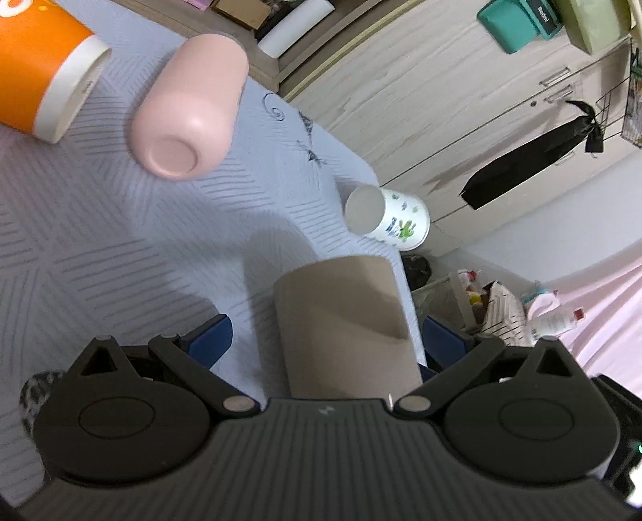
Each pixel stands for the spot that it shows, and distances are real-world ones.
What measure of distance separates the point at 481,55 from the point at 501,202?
716 mm

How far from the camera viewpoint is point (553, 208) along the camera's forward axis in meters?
1.063

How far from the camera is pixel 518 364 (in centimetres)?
7.7

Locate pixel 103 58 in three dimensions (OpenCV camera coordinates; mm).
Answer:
(-113, -97, 98)

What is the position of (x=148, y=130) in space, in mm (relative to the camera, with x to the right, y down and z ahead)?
(-88, -58, 123)

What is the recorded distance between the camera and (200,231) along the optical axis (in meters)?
0.167

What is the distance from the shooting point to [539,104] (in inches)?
22.17

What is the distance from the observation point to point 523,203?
1.058 meters

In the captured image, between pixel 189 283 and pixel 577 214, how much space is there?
4.789ft

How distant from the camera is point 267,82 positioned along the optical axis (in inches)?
20.79

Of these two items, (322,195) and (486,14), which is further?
(486,14)

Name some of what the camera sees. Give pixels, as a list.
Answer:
- orange cup (44, 68)

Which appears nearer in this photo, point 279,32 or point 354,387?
point 354,387

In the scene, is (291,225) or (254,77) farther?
(254,77)

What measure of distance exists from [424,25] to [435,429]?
587 millimetres

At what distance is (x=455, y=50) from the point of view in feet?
1.492

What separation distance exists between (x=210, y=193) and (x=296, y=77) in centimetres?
46.2

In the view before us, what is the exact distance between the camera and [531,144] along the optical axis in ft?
1.993
